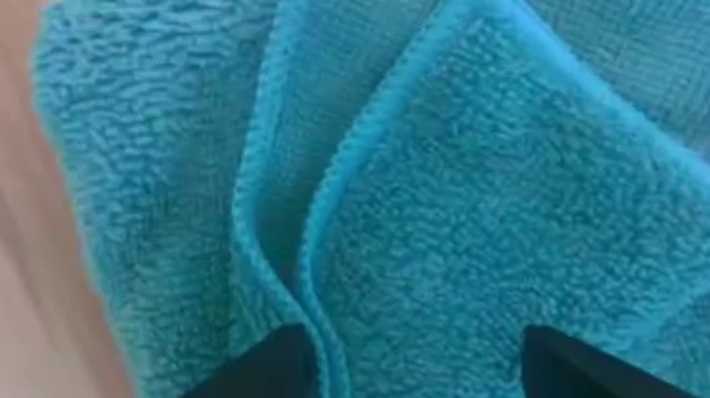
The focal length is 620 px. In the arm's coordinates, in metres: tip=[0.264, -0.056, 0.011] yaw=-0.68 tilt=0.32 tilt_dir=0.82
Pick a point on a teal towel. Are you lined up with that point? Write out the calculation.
Teal towel: pixel (510, 221)
Spot straight below the gripper: (410, 336)
Gap right in the picture ≈ 0.019 m
Gap up in the picture ≈ 0.021 m
Picture right, in the arm's axes = (cos(yaw), sin(yaw)) = (cos(-0.68), sin(-0.68)) = (0.778, -0.629)
Picture up, in the arm's axes = (-sin(yaw), cos(yaw)) = (0.629, 0.778)
Move = gap right * picture right + gap up * picture up = 0.019 * (0.778, -0.629) + 0.021 * (0.629, 0.778) = (0.028, 0.004) m
Target = tip + move = (0.264, -0.056) + (0.028, 0.004) = (0.292, -0.052) m
Length of the move = sqrt(0.028^2 + 0.004^2) = 0.028 m
Lined up (within 0.02 m)? 0.028 >= 0.02, so no
